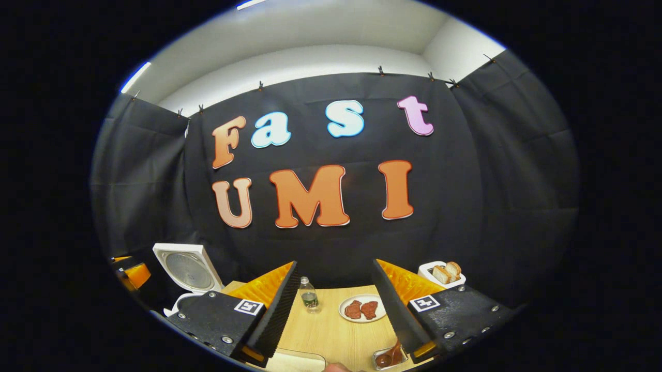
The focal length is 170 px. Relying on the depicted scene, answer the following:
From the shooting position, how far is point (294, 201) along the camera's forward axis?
0.762 m

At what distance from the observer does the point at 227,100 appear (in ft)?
2.563

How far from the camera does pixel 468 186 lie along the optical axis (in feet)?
2.286

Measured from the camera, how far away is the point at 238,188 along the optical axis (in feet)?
2.563

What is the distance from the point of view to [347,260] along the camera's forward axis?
0.744m

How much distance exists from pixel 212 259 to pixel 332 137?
3.618 ft

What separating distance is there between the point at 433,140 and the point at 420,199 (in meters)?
0.356

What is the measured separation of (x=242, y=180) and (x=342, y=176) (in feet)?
1.700

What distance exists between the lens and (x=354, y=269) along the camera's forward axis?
29.18 inches

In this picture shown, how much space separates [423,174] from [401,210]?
0.227m

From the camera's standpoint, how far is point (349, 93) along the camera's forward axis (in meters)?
0.748

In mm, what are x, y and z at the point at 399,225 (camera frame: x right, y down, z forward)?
(318, 197, 729)

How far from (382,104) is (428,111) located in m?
0.277

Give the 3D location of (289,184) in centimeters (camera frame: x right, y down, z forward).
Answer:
(-20.2, -2.7, 76.2)

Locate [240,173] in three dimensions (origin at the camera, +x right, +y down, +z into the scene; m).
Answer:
(-0.489, -0.092, 0.781)

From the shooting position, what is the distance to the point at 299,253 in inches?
30.01

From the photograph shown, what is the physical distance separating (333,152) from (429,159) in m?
0.483

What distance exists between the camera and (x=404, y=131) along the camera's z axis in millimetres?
730
